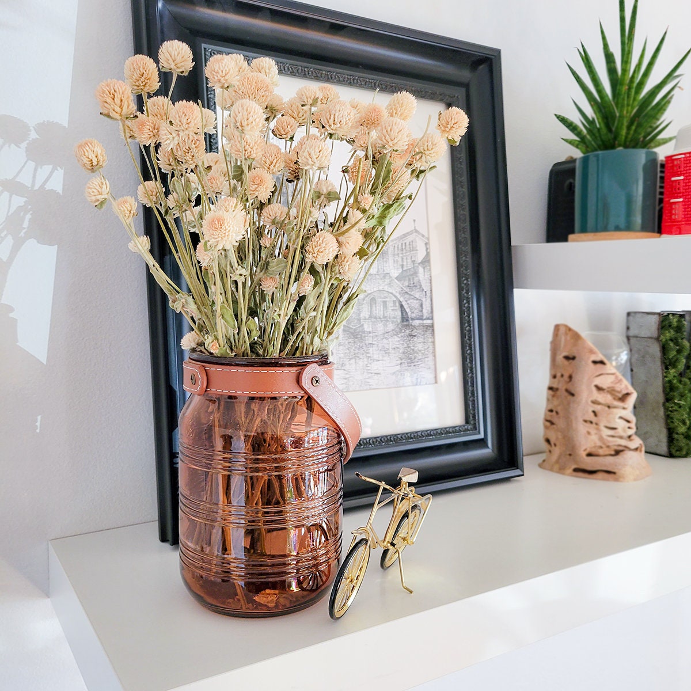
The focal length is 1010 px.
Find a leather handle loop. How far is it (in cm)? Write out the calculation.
Pixel: (277, 387)
Edge pixels: (182, 365), (355, 410)
Size in pixels = sqrt((355 - 182)^2 + (410 - 365)^2) = 179 px
Physical size: about 12.1 cm
Distance from the camera = focal length * physical size / size in pixels = 1010 * 12.1 / 179 = 68.3 cm
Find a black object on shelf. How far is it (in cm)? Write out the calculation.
Pixel: (568, 198)
Edge pixels: (547, 204), (663, 187)
Size in pixels = sqrt((663 - 547)^2 + (204 - 187)^2) = 117 px
Physical size: about 12.1 cm
Distance from the camera = focal length * physical size / size in pixels = 1010 * 12.1 / 117 = 104.5 cm
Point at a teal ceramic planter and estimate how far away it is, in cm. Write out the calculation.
Pixel: (617, 191)
Edge pixels: (578, 232), (654, 151)
Size in pixels = sqrt((654 - 578)^2 + (232 - 151)^2) = 111 px
Physical size: about 10.7 cm
Distance from the camera = focal length * physical size / size in pixels = 1010 * 10.7 / 111 = 97.4 cm
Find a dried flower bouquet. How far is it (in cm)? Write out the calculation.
Pixel: (263, 196)
Edge pixels: (86, 140), (384, 242)
Size in pixels = sqrt((384 - 86)^2 + (242 - 140)^2) = 315 px
Physical size: about 21.2 cm
Distance from the camera = focal length * physical size / size in pixels = 1010 * 21.2 / 315 = 68.0 cm
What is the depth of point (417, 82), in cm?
91.6
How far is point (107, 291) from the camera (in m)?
0.827
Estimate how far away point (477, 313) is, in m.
0.947
